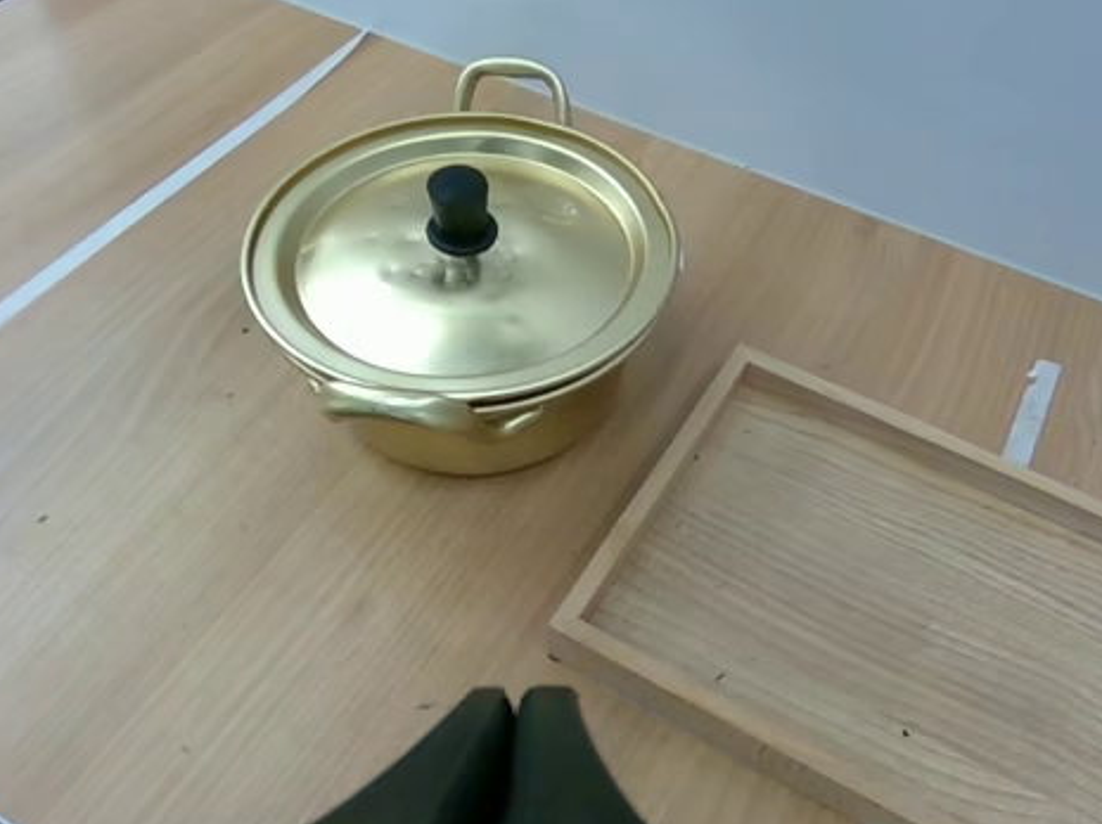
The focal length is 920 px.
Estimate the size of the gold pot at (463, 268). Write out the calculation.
Actual span ≈ 16.5 cm
Edges: (368, 133), (584, 432)
Span in the image = √((584 - 368)² + (432 - 133)²) = 369 px
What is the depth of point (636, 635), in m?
0.340
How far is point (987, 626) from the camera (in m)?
0.350
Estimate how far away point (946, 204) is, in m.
0.475
